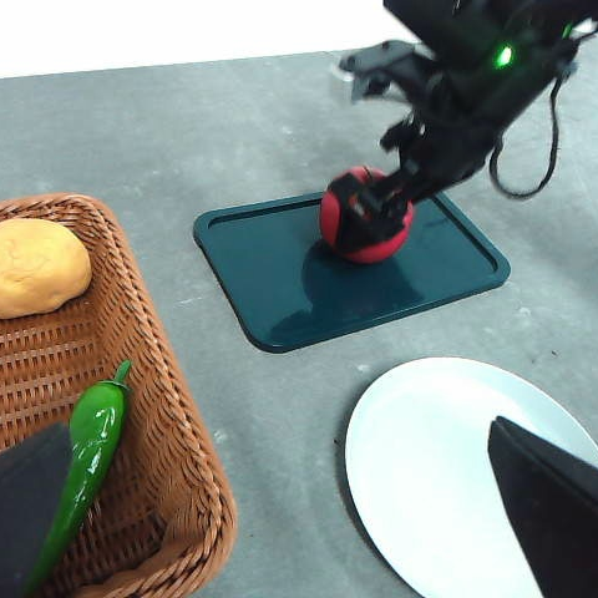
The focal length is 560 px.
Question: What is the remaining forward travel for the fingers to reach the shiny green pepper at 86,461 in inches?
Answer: 6.3 inches

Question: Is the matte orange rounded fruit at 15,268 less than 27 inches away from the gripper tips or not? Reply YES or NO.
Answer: YES

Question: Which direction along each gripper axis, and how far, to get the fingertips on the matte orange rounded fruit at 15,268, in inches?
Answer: left 6.8 inches / down 1.5 inches / forward 9.6 inches

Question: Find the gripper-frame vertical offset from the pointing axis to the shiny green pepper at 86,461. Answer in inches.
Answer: down 4.9 inches

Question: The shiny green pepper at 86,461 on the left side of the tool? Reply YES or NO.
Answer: YES

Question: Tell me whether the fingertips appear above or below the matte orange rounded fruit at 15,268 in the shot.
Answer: below

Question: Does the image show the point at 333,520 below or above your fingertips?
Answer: below

